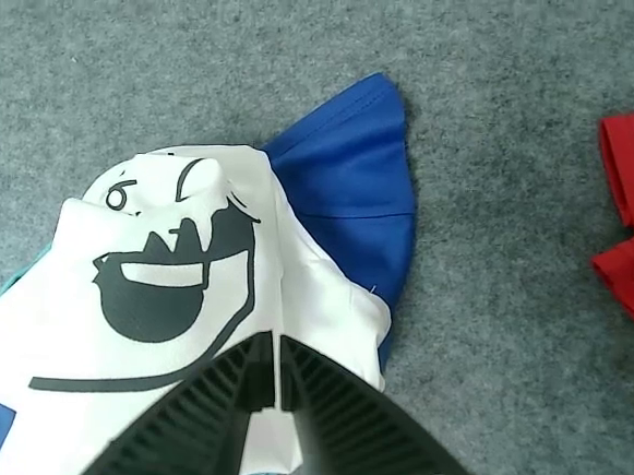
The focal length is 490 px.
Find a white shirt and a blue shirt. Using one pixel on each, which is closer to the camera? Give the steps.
White shirt: at (174, 284), depth ≈ 18.8 cm
Blue shirt: at (351, 186), depth ≈ 27.2 cm
Comparison: 18.8 < 27.2
Closer to the camera: white shirt
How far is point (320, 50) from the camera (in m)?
0.294
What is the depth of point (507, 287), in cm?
25.4
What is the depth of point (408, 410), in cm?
26.0
